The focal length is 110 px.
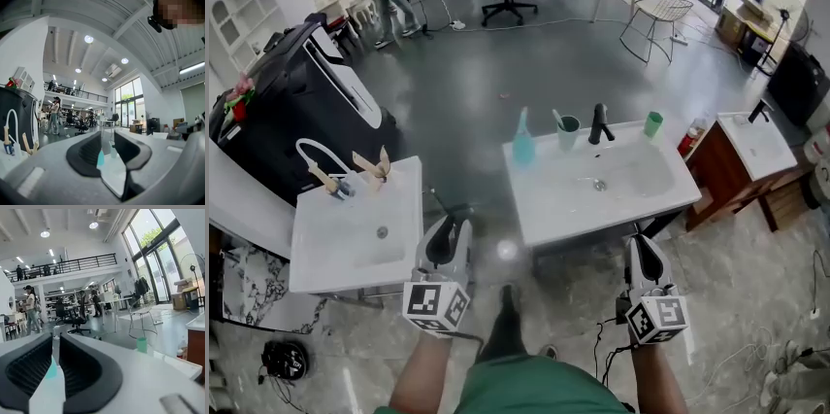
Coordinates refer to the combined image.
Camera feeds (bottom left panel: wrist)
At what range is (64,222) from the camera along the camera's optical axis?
4.507 m

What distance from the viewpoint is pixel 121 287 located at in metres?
6.168

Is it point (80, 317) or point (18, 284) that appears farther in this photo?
point (18, 284)

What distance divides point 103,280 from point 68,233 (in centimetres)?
392.6

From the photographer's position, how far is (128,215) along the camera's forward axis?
12.767 ft

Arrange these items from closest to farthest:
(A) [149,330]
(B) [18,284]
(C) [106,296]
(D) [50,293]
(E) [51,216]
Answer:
(A) [149,330]
(C) [106,296]
(E) [51,216]
(B) [18,284]
(D) [50,293]

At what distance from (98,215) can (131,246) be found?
235.7 cm

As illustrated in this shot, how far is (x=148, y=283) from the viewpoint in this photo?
5134mm

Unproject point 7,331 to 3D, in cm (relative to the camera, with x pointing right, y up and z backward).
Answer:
(-291.7, -88.1, -261.6)

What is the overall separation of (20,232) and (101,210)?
488.3cm

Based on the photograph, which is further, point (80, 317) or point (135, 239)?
point (135, 239)

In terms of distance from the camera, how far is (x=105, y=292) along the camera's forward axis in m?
2.940

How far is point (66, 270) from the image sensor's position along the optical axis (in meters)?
5.676

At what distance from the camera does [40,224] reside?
13.030 feet

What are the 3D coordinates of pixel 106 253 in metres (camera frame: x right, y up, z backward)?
(0.446, 3.463, -6.151)

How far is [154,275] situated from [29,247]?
6974mm

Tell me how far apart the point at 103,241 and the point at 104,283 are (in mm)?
2831

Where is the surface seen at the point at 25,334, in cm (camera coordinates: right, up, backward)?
(-237.8, -90.4, -291.9)

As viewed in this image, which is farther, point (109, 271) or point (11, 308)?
point (109, 271)

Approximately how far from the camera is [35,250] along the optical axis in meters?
4.855

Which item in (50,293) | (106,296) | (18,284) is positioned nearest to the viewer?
(106,296)

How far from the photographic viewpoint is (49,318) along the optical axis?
5.379 meters

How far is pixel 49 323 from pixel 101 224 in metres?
6.262
